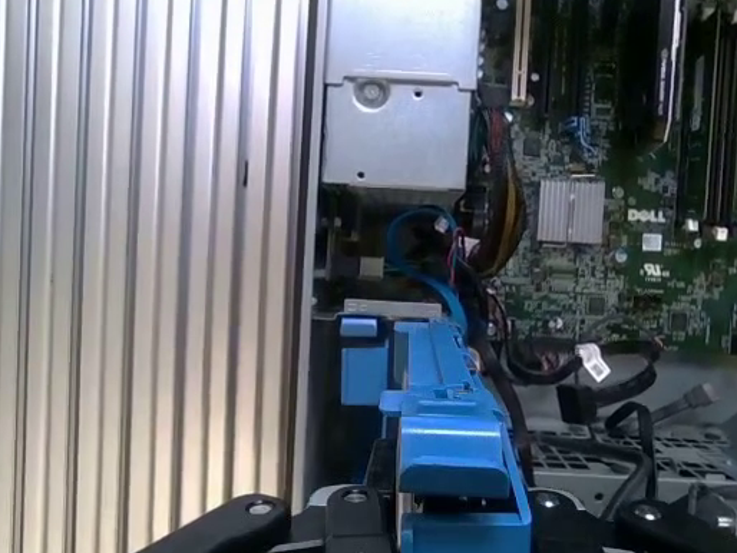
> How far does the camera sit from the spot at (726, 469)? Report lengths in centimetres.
32.5 centimetres
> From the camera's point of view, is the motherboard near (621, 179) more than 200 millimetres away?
yes
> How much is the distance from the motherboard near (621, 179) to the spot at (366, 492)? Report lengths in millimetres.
335 millimetres
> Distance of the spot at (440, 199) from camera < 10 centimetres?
no
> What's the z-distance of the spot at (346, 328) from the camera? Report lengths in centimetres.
25.2 centimetres
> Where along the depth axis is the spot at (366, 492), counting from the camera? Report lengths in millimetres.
114 millimetres
